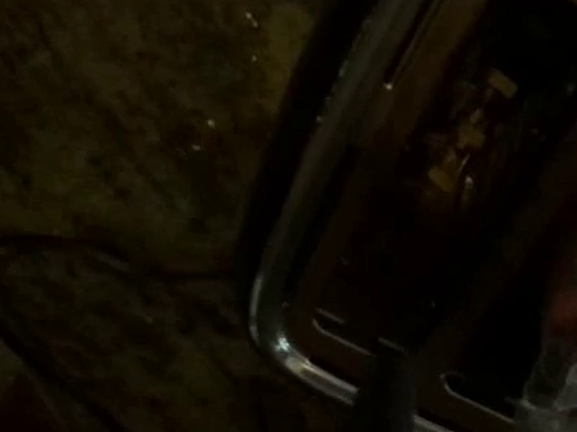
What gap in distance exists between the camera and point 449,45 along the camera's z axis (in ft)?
0.829

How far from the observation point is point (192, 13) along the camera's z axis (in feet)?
1.547

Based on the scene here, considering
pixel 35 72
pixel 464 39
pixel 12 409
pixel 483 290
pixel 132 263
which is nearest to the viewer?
pixel 464 39

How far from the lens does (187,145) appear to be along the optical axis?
513 mm

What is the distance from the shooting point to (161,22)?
0.479 m

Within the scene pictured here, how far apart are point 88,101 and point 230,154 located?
0.074m

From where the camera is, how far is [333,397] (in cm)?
32.8

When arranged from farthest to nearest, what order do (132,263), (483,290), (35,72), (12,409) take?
(12,409), (132,263), (35,72), (483,290)

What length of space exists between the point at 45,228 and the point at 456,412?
0.318 meters

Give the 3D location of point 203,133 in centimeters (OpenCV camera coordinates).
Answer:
(-4.1, -4.1, 50.6)

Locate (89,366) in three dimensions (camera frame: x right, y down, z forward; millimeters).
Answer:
(-120, 95, 623)

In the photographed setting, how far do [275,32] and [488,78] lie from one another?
22.2 cm

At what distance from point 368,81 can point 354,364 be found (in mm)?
103

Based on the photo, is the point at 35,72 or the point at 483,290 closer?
the point at 483,290

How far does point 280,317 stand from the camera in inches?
12.60

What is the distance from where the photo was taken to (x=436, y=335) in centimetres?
31.0

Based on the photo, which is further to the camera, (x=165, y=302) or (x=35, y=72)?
(x=165, y=302)

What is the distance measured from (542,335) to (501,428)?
0.151ft

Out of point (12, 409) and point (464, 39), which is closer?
point (464, 39)

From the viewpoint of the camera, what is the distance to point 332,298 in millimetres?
317

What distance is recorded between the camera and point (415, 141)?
273mm

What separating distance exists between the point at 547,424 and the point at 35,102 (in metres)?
0.338

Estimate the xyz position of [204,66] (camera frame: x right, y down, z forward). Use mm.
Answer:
(-38, -72, 485)
